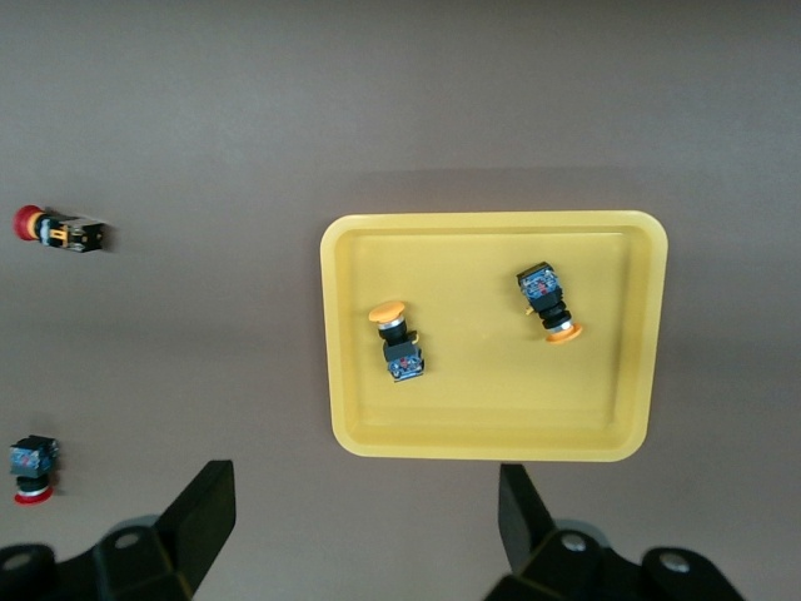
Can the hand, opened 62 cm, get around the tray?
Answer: yes
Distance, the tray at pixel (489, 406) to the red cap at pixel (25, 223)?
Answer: 53.2 cm
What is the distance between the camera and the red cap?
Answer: 50.2 cm
